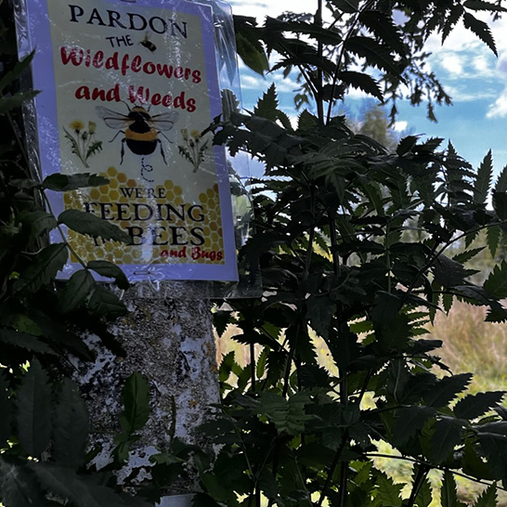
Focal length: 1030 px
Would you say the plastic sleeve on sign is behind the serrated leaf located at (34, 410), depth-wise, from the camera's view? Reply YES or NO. YES
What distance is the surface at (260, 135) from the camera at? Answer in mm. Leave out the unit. 990
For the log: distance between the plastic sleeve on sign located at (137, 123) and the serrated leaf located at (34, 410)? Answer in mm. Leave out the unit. 372
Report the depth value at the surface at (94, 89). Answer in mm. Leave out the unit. 1078
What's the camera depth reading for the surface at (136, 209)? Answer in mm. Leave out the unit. 1072
